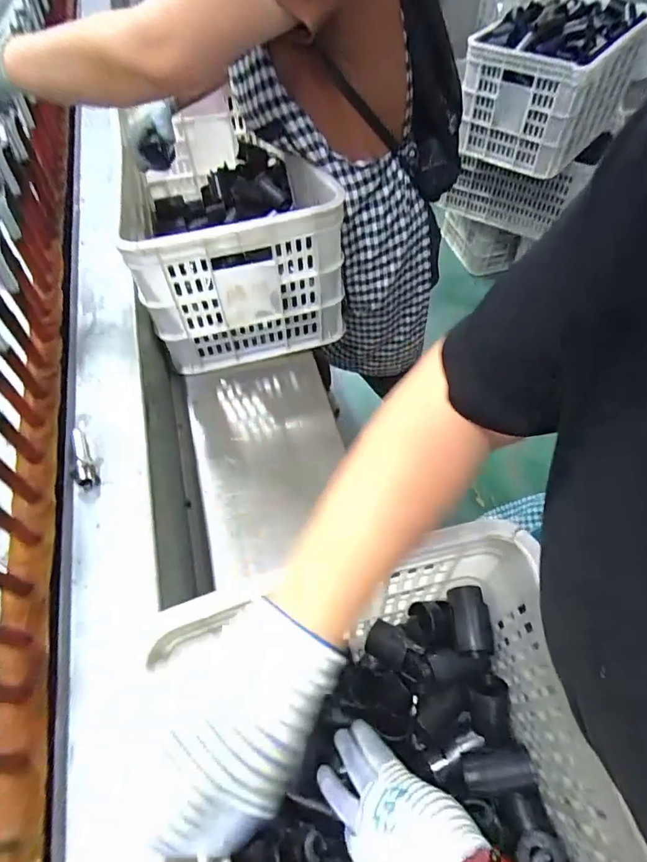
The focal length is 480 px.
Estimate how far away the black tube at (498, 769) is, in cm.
48.8
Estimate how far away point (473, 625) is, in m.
0.511
